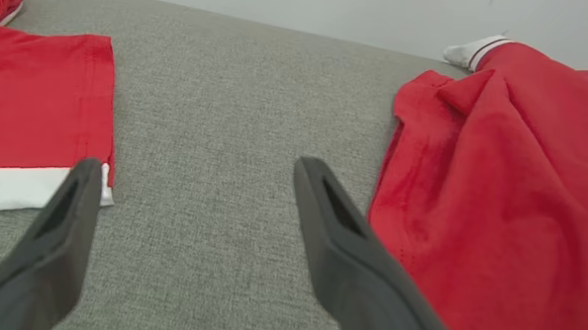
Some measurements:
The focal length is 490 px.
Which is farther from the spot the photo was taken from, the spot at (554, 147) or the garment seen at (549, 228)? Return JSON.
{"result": "spot at (554, 147)"}

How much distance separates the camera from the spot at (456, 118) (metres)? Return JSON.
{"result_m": 0.332}

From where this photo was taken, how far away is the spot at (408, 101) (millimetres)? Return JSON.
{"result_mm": 343}

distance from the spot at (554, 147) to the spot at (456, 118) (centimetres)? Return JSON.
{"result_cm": 6.5}

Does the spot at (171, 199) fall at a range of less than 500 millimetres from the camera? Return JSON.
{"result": true}

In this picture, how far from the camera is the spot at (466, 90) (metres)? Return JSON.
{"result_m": 0.337}

